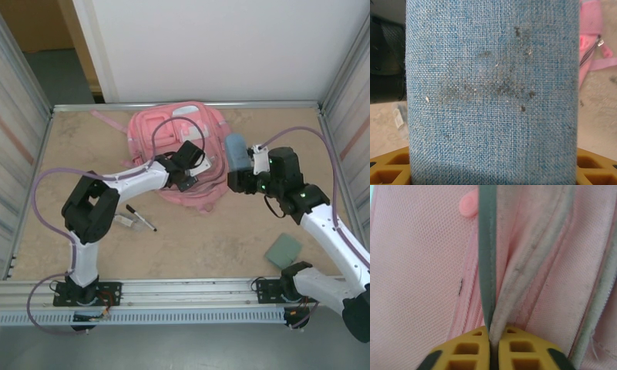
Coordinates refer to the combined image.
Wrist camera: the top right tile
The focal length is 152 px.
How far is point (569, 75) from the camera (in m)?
0.050
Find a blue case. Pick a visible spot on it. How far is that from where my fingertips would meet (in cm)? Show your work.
Where the fingertips would meet: pixel (493, 146), depth ~ 9.4 cm
Blue case: pixel (493, 92), depth ~ 5.0 cm
Ahead = object depth - fingertip depth = 5.0 - 9.4 = -4.4 cm
Right of the fingertips ~ 0.0 cm
Down from the fingertips ~ -3.3 cm
Total distance = sqrt(ahead**2 + right**2 + down**2) = sqrt((-4.4)**2 + 0.0**2 + (-3.3)**2) = 5.5 cm
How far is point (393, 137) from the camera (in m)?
0.407
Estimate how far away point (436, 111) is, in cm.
5.1
